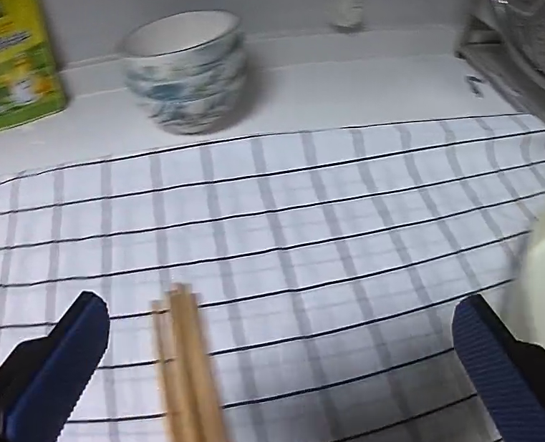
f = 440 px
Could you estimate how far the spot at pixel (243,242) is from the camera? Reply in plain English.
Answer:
The spot at pixel (243,242) is at a depth of 35.2cm.
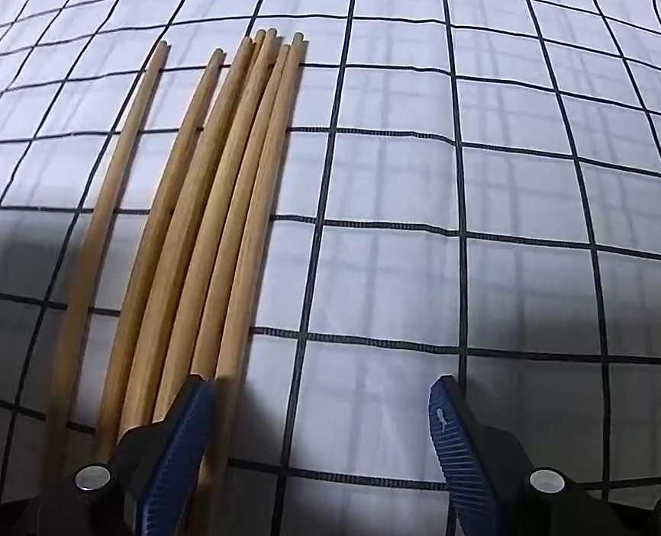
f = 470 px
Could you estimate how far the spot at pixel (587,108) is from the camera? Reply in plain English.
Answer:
The spot at pixel (587,108) is at a depth of 17.3cm.
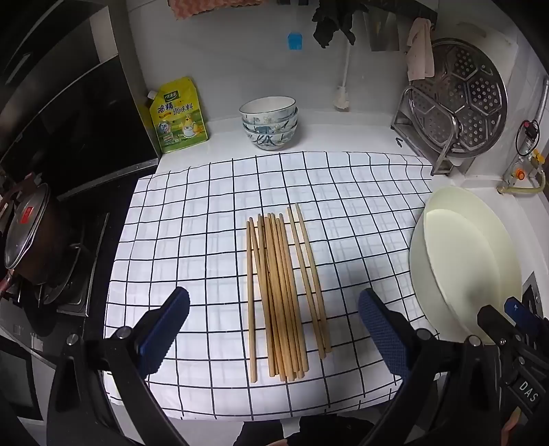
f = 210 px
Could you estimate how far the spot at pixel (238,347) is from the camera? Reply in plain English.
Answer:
The spot at pixel (238,347) is at a depth of 23.6cm.
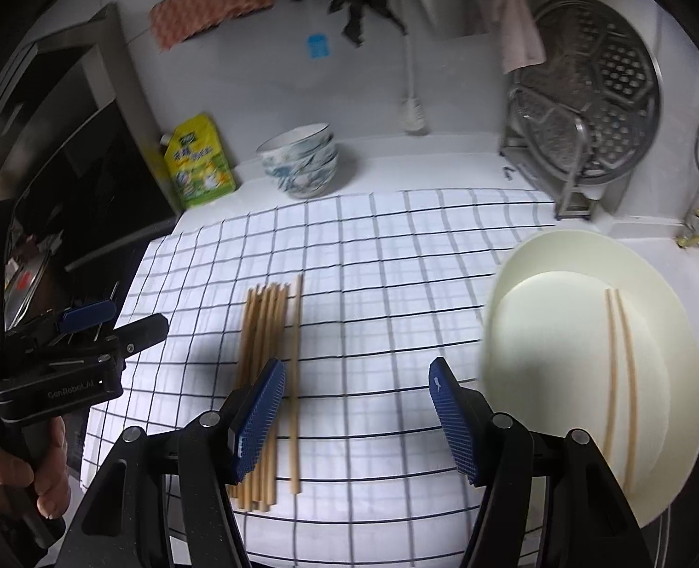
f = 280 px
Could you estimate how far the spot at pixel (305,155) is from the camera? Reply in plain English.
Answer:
The spot at pixel (305,155) is at a depth of 36.6cm.
